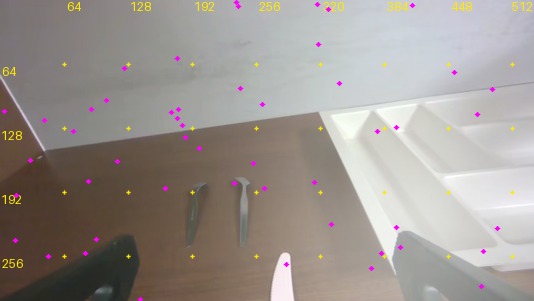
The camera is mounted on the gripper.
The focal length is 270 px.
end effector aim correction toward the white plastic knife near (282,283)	Right 1 cm, down 16 cm
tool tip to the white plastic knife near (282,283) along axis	11 cm
